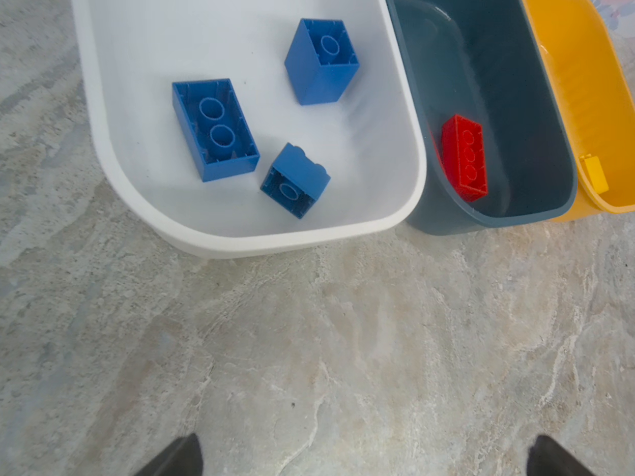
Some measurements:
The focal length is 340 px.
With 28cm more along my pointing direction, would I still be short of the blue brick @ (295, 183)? no
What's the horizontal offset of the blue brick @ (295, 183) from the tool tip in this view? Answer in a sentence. The side-to-side move that centers the gripper on the blue brick @ (295, 183) is 3.8cm to the left.
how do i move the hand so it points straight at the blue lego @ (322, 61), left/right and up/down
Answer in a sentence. In the wrist camera view, aligning the jaws with the blue lego @ (322, 61) takes a move of 2.4cm to the left and 9.5cm up.
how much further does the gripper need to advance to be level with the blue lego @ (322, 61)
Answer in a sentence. The approach-axis offset between the TCP and the blue lego @ (322, 61) is 19.3cm.
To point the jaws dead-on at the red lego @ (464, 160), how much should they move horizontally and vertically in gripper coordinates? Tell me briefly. The gripper should go 8.9cm to the right and 2.6cm up.
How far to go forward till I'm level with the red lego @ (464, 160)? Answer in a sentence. In the pointing direction, the distance still to close between the jaws and the red lego @ (464, 160) is 23.3cm.
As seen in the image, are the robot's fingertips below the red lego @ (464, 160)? Yes.
